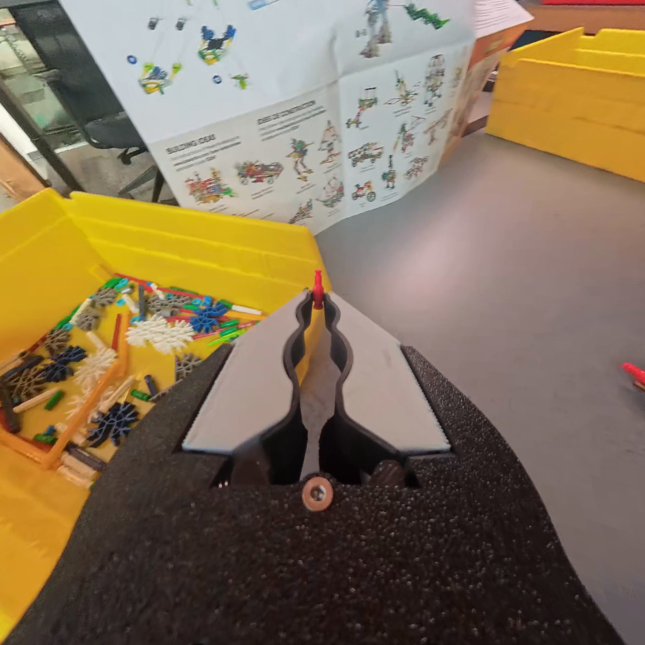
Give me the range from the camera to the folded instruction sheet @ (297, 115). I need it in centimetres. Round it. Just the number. 25
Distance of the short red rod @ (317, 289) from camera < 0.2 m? Yes.
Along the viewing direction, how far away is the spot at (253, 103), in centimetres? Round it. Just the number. 23
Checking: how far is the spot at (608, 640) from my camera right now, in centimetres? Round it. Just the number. 4
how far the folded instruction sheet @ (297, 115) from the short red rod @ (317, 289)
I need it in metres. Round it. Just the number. 0.20
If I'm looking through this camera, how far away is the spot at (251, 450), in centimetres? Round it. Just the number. 6
